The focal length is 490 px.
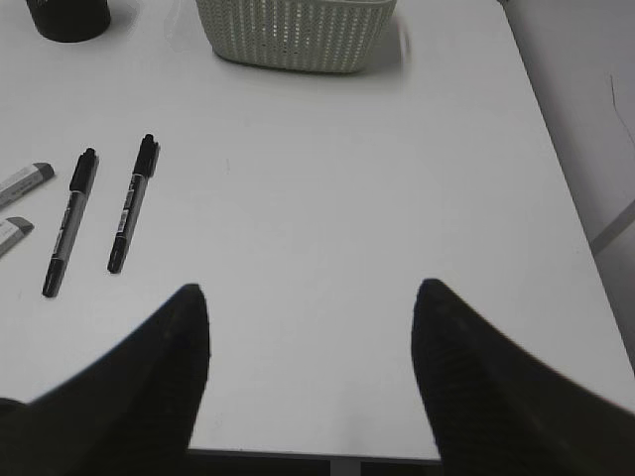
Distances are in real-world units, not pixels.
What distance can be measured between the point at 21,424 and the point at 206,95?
0.455 m

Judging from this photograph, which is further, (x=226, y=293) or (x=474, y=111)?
(x=474, y=111)

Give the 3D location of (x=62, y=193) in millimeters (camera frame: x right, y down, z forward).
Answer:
(-209, -21, 399)

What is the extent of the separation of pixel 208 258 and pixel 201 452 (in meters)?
0.138

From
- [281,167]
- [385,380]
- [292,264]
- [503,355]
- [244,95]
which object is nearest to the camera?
[503,355]

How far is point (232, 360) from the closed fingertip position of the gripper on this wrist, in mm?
233

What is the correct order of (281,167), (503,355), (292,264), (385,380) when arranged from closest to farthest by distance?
(503,355)
(385,380)
(292,264)
(281,167)

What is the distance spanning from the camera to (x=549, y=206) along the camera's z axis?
0.448 m

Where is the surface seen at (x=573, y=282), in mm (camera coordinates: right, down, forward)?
(209, 51, 404)

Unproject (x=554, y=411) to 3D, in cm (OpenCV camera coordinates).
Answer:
(3.3, 2.7, 6.9)

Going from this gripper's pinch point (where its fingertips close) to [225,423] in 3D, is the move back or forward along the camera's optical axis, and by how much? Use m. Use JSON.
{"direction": "forward", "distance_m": 0.191}

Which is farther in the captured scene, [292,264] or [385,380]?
[292,264]

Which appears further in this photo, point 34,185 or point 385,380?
point 34,185

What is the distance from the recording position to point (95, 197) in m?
0.401

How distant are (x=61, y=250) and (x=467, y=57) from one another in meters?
0.471

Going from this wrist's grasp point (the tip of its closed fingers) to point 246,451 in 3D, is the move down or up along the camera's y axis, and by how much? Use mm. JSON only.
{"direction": "down", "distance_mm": 118}

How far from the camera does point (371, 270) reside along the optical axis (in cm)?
38.8

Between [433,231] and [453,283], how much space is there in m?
0.050

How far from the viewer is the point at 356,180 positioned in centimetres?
44.1

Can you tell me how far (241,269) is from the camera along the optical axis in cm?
37.6

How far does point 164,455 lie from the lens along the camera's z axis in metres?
0.088

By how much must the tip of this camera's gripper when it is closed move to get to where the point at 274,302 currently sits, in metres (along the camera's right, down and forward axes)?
(-0.032, 0.036, 0.241)

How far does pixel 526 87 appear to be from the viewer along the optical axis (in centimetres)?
54.9

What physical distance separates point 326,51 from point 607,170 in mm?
288

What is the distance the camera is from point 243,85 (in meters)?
0.502

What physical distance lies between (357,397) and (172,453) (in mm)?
254

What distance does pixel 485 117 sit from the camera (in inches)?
20.16
